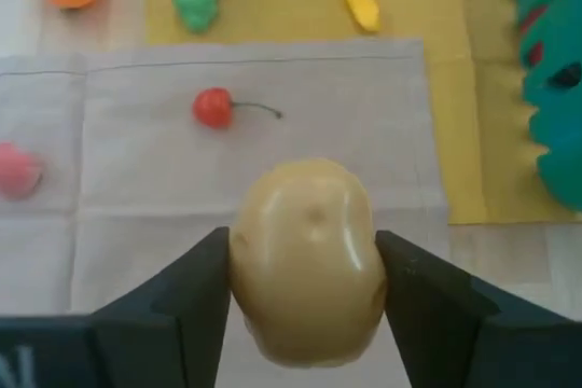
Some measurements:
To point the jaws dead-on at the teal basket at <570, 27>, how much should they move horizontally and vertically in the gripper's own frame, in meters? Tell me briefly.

The gripper should go 0.147 m right and 0.072 m up.

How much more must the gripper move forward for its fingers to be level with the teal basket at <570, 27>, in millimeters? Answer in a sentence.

Only counting the approach direction, the teal basket at <570, 27> is forward of the fingertip plane by 108 mm.

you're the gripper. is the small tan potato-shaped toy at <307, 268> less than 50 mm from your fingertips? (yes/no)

Yes.

